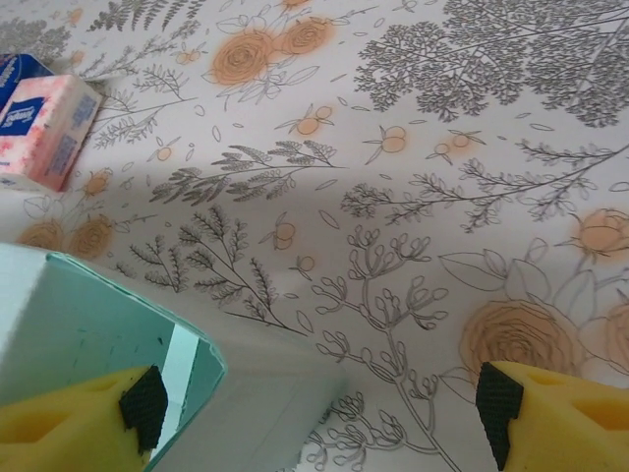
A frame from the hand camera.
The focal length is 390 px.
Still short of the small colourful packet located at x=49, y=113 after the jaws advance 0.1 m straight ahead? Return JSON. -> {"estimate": true}
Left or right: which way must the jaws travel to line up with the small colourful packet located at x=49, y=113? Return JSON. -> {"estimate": "left"}
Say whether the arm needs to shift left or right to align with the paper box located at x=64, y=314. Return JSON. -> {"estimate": "left"}
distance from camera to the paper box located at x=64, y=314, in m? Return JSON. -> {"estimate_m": 0.083}
